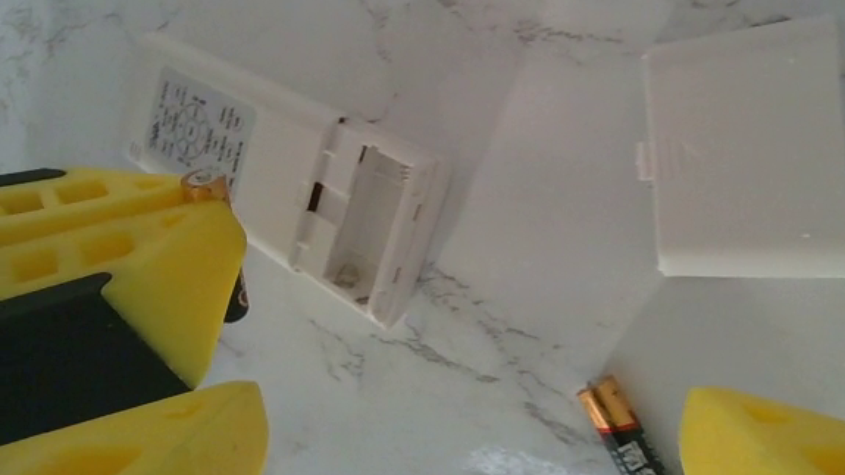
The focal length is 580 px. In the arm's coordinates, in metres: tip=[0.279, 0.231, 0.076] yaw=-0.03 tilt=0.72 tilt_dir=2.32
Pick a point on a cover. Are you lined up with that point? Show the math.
Cover: at (750, 149)
Where the gripper would land if lowered straight down: (609, 343)
Gap right in the picture ≈ 0.035 m
Gap up in the picture ≈ 0.046 m
Picture right, in the arm's axes = (cos(yaw), sin(yaw)) = (cos(-0.03), sin(-0.03)) = (1.000, -0.030)
Picture up, in the arm's axes = (-sin(yaw), cos(yaw)) = (0.030, 1.000)
Move = gap right × picture right + gap up × picture up = 0.035 × (1.000, -0.030) + 0.046 × (0.030, 1.000) = (0.036, 0.045) m
New position = tip + move = (0.279, 0.231) + (0.036, 0.045) = (0.315, 0.276) m
Distance to move = √(0.036² + 0.045²) = 0.058 m
Lined up (within 0.02 m)? 0.058 ≥ 0.02, so no
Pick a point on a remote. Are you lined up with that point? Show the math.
Remote: at (279, 186)
Where the gripper would land if lowered straight down: (609, 343)
Gap right in the picture ≈ -0.102 m
Gap up in the picture ≈ 0.043 m
Picture right, in the arm's axes = (cos(yaw), sin(yaw)) = (cos(-0.03), sin(-0.03)) = (1.000, -0.030)
Picture up, in the arm's axes = (-sin(yaw), cos(yaw)) = (0.030, 1.000)
Move = gap right × picture right + gap up × picture up = -0.102 × (1.000, -0.030) + 0.043 × (0.030, 1.000) = (-0.101, 0.046) m
New position = tip + move = (0.279, 0.231) + (-0.101, 0.046) = (0.178, 0.277) m
Distance to move = √((-0.101)² + 0.046²) = 0.111 m
Lined up (within 0.02 m)? 0.111 ≥ 0.02, so no
